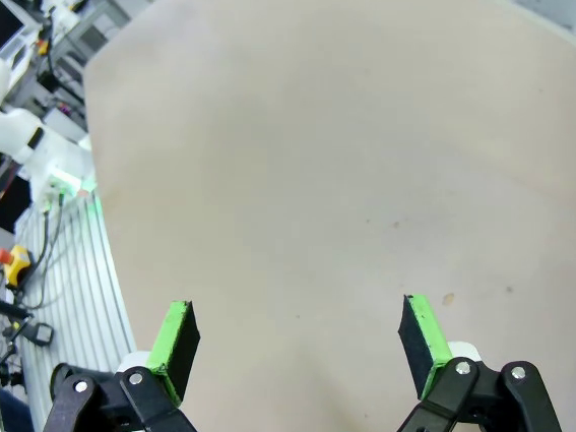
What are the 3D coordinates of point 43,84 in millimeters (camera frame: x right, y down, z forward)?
(-1466, -787, 1782)

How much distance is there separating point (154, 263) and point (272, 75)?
282 millimetres

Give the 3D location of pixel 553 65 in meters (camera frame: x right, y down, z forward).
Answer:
(0.283, -0.160, 0.299)

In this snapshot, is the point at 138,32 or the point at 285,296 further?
the point at 138,32

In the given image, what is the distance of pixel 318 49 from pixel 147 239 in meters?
0.33

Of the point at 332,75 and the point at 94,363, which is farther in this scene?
the point at 94,363

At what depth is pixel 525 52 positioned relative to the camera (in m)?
0.32

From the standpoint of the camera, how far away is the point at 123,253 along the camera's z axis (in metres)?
0.44

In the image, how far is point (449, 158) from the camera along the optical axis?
31.4 cm

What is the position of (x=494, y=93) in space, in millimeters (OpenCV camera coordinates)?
(208, -123, 319)

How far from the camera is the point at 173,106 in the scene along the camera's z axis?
0.54 meters

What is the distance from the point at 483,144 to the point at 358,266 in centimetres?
16.1

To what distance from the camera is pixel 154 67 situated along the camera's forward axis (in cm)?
63.3

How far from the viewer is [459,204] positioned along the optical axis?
0.29 meters

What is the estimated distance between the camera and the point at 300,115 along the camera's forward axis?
41.3cm

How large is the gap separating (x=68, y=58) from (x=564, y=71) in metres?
2.37

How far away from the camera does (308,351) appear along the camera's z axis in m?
0.29

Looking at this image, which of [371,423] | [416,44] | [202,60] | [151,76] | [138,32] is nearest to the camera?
[371,423]

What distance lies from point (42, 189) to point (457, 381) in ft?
3.11

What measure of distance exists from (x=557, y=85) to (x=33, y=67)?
2.48 m

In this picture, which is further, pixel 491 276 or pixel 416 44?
pixel 416 44

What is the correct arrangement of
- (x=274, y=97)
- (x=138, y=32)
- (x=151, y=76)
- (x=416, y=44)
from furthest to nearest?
(x=138, y=32) > (x=151, y=76) > (x=274, y=97) > (x=416, y=44)

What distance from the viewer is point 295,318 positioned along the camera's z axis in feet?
1.03
